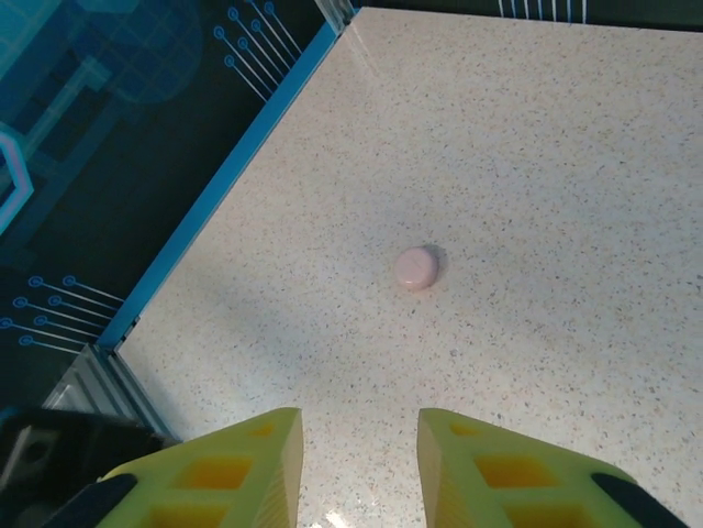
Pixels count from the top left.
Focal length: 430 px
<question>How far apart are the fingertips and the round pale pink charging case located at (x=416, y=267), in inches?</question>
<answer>about 15.0 inches</answer>
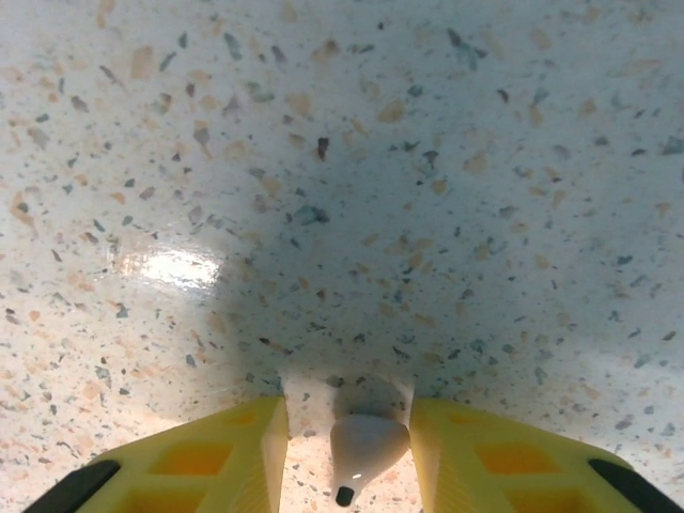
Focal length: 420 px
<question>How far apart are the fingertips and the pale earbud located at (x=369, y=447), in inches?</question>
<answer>about 0.3 inches</answer>
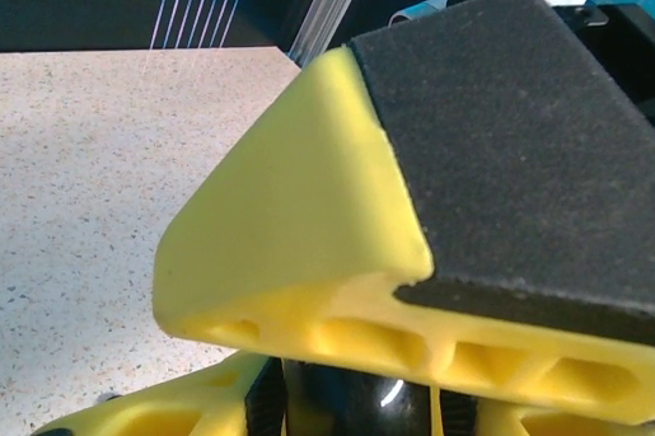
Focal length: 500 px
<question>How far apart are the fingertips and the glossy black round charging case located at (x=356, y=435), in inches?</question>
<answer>about 0.8 inches</answer>
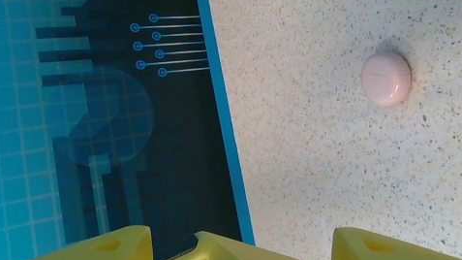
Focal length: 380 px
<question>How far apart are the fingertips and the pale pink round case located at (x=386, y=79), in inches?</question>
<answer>about 10.7 inches</answer>
